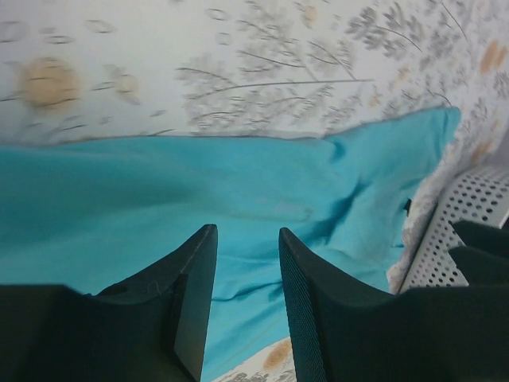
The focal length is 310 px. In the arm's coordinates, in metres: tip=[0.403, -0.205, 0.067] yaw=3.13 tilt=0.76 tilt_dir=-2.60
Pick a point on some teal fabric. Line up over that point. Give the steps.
Teal fabric: at (94, 210)
Going straight down, the gripper lands at: (197, 195)
Offset right in the image ≈ -0.054 m
Offset up in the image ≈ 0.010 m (as if seen from straight overhead; perspective puts the point's pixel below the landing spot)
Image right, in the arm's axes = (cos(yaw), sin(yaw)) = (cos(3.13), sin(3.13)) = (-1.000, 0.012)
Image up, in the arm's axes = (-sin(yaw), cos(yaw)) = (-0.012, -1.000)
Move = offset right × image right + offset up × image up = -0.054 × (-1.000, 0.012) + 0.010 × (-0.012, -1.000) = (0.054, -0.011) m
Target = tip + move = (0.403, -0.205) + (0.054, -0.011) = (0.457, -0.216) m
Distance to move = √(0.054² + (-0.011)²) = 0.055 m
Already lined up (within 0.02 m)? 0.055 ≥ 0.02, so no
